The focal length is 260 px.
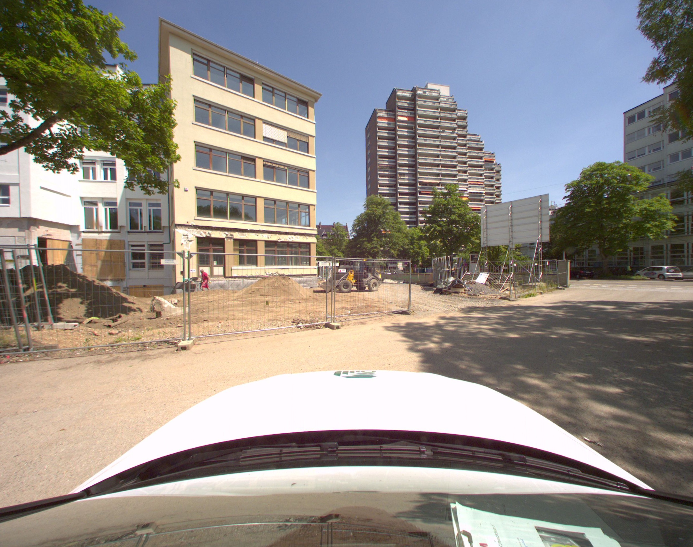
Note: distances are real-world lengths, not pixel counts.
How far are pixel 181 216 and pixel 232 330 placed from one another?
19246mm

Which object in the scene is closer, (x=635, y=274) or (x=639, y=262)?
(x=635, y=274)

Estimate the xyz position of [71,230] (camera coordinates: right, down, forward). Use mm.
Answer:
(-26487, -3835, 24534)

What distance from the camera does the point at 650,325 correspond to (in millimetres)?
6613

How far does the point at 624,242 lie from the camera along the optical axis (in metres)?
30.3

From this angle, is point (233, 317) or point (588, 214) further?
point (588, 214)

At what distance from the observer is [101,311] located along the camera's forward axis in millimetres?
9296

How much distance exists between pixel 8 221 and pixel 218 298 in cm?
2174

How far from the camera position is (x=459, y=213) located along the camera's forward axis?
1113 inches

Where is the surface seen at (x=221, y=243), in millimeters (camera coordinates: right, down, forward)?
(-14396, -3137, 28671)

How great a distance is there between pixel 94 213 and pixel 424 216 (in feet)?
112

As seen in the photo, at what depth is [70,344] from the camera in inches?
215

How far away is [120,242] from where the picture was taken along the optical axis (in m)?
25.3

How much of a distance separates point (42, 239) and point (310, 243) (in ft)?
80.9

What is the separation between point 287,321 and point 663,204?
4230 cm

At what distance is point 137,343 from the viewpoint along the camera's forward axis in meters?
5.64

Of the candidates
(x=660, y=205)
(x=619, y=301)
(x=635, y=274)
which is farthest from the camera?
(x=635, y=274)

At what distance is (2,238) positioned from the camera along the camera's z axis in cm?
2083

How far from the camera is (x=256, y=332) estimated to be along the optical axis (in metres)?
6.69

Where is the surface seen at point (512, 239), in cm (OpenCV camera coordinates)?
(1309, -257, 2101)

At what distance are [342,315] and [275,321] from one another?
2090 mm

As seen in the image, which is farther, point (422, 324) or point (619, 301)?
point (619, 301)

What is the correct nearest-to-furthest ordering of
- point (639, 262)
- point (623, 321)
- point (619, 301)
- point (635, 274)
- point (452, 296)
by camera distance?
point (623, 321) → point (619, 301) → point (452, 296) → point (635, 274) → point (639, 262)
